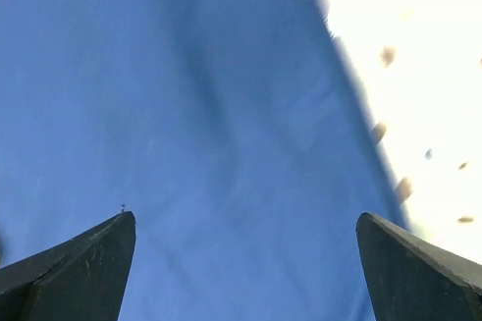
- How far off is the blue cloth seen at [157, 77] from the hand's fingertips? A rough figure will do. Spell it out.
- Twelve centimetres
